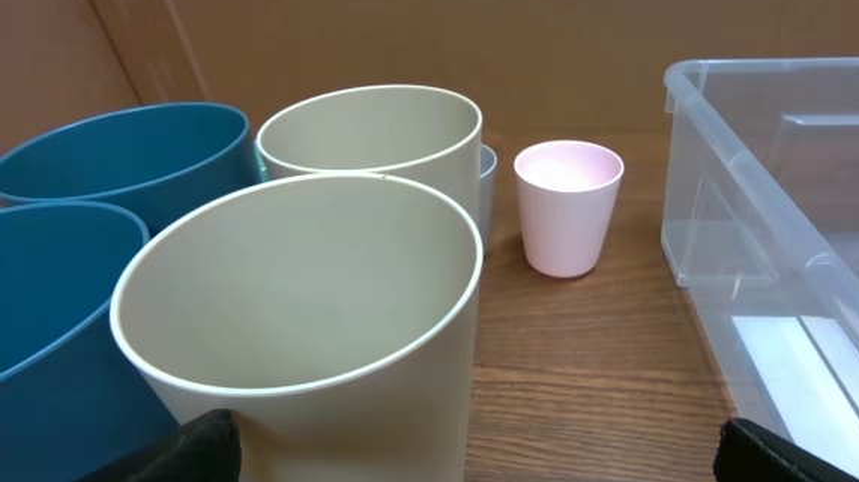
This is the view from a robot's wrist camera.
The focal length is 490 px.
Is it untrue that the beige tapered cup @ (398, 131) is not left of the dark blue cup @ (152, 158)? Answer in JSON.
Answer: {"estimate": "no"}
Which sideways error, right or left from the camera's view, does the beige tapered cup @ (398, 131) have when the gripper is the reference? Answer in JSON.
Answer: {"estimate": "left"}
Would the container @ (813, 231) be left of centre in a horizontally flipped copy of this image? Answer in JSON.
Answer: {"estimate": "yes"}
